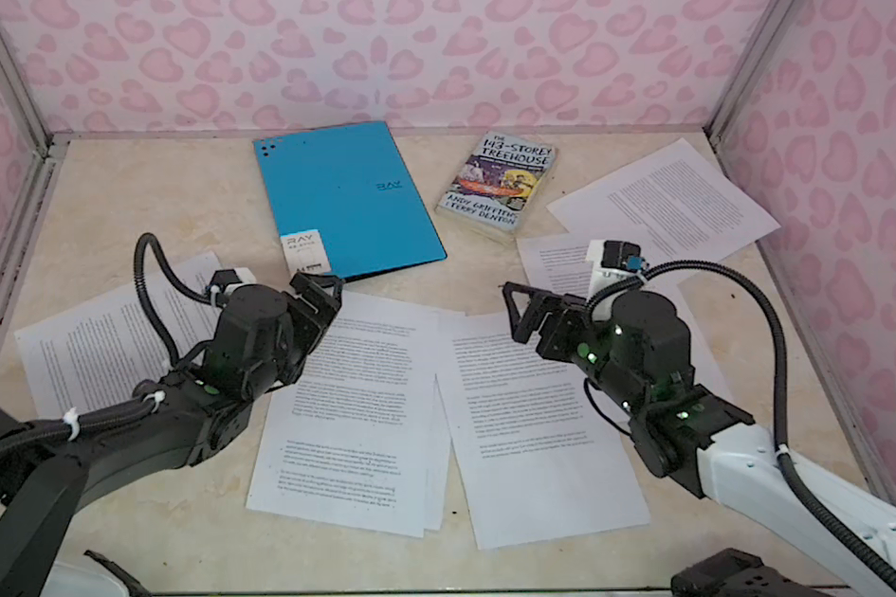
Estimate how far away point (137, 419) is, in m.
0.574
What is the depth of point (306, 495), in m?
0.847
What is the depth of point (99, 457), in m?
0.510
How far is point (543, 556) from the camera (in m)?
0.810
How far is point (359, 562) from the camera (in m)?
0.805
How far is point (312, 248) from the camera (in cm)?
105.7
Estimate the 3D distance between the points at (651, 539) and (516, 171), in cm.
55.3
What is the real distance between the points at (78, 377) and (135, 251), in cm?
35.3
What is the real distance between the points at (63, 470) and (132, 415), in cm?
11.4
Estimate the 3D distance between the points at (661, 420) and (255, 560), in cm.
47.0
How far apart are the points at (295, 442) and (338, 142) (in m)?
0.507
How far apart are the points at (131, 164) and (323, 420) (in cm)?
56.1
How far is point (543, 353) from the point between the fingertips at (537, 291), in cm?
11.5
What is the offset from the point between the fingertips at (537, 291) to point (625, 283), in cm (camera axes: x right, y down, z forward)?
5.4, -2.6, -13.3
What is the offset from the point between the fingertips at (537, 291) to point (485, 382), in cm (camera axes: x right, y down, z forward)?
-4.7, 13.1, 7.6
